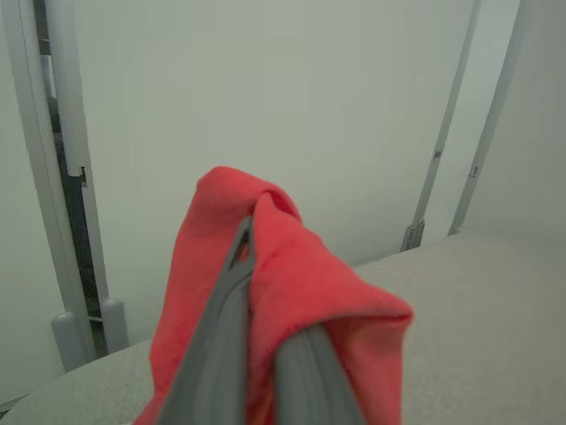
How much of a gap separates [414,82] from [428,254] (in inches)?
18.83

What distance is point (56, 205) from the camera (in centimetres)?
40.7

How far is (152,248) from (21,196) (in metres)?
0.218

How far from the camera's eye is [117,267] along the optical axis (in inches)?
19.65

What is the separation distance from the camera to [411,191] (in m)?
1.015

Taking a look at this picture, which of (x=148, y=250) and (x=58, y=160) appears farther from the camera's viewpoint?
(x=148, y=250)

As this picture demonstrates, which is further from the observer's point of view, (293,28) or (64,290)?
(293,28)

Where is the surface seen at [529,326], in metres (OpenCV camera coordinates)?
(0.343, 0.158, 0.409)

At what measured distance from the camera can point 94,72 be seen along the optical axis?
376 millimetres

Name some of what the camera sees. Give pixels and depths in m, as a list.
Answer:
- seat (506, 306): 0.450 m

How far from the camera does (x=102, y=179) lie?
0.432 m

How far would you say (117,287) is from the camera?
0.514m

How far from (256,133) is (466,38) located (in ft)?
2.484

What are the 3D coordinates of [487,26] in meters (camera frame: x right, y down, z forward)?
(0.587, -0.533, 0.826)

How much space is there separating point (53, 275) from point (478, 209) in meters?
1.160

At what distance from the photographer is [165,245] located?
541mm

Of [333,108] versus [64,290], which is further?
[333,108]

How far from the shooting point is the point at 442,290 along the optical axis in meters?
0.484
